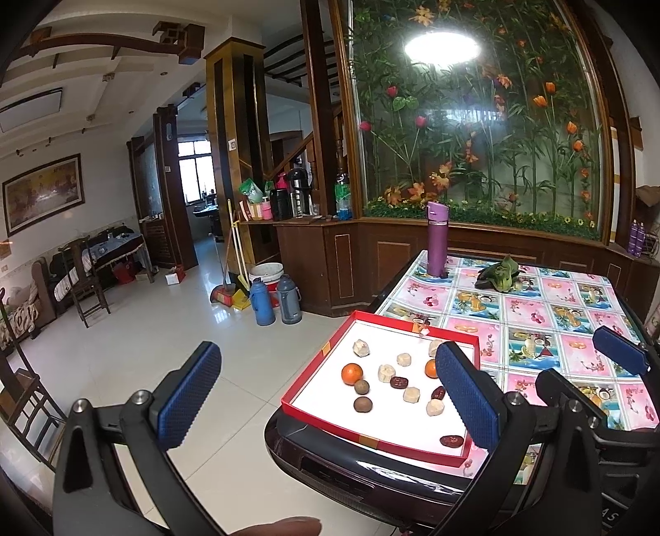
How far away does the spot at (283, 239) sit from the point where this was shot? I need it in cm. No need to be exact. 183cm
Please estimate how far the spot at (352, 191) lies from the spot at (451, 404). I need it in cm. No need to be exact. 148cm
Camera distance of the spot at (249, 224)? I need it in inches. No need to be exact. 81in
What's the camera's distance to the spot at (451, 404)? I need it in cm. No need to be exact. 30cm
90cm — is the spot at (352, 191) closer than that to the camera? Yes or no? no
